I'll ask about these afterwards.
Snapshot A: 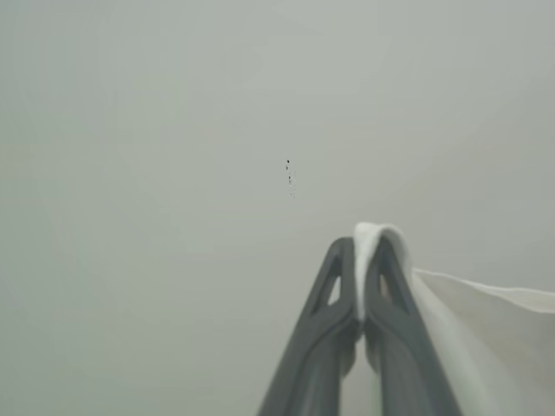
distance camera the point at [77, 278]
about 0.63 m
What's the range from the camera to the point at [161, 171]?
about 0.64 m
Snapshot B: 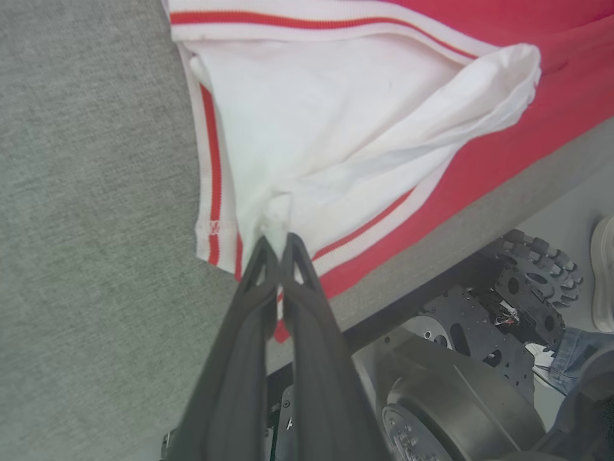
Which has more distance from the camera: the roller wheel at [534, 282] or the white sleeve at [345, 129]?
the roller wheel
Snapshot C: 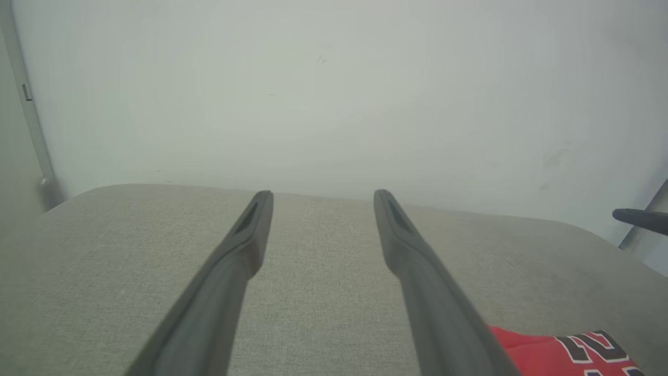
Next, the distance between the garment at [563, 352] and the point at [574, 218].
about 0.86 m
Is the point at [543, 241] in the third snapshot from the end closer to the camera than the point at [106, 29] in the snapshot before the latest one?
no
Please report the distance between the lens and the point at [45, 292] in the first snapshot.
about 0.62 m
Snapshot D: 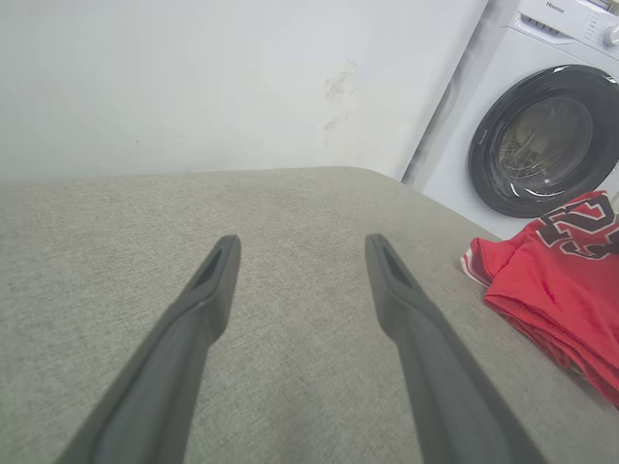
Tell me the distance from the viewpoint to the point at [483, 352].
about 0.24 m
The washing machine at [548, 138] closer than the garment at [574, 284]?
no
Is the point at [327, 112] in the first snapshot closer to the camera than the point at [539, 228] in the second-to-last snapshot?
no
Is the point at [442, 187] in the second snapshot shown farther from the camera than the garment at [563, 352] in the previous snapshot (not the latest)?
no
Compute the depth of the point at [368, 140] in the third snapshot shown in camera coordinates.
about 0.67 m
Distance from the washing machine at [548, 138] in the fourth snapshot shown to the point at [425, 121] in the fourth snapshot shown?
about 0.38 m
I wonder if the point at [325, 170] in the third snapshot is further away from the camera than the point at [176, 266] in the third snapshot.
yes
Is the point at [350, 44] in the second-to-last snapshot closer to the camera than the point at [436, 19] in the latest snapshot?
yes
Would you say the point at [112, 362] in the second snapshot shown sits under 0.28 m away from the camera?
yes
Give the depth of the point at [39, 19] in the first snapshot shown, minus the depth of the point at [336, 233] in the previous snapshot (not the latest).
0.25 m
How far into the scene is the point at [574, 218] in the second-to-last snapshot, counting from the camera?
about 0.84 m
